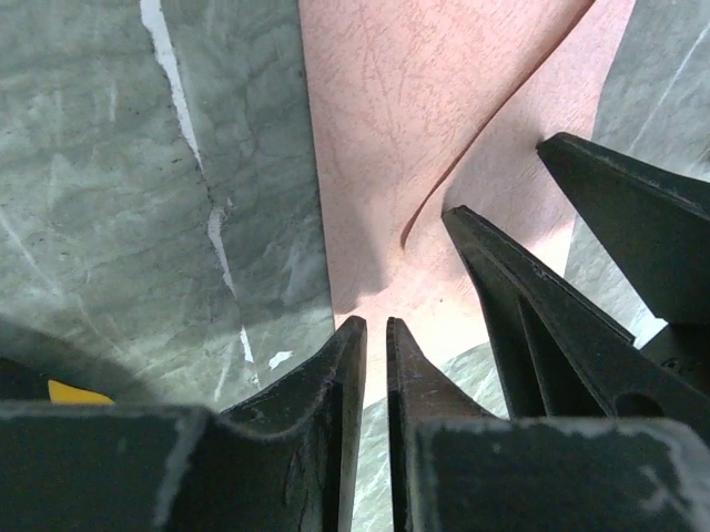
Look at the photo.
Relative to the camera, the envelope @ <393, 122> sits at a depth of 0.123 m.
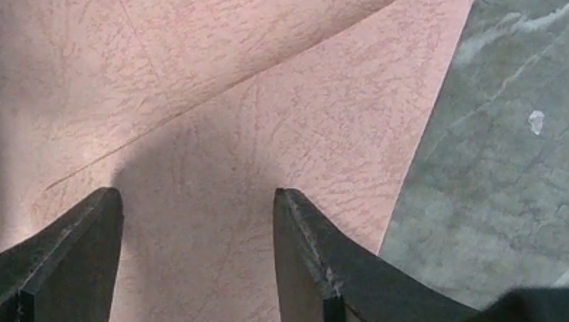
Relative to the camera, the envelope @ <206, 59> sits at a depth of 0.147 m.
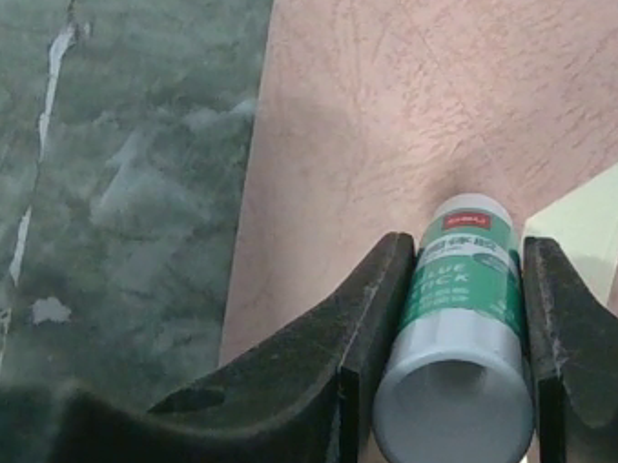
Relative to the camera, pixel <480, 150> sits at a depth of 0.162 m.
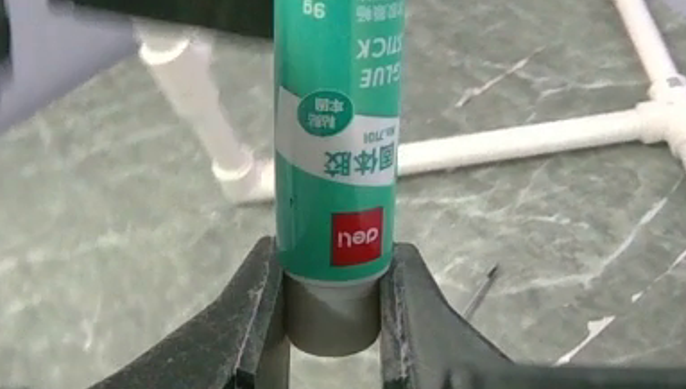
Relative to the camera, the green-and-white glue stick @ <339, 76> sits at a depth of 0.109 m.
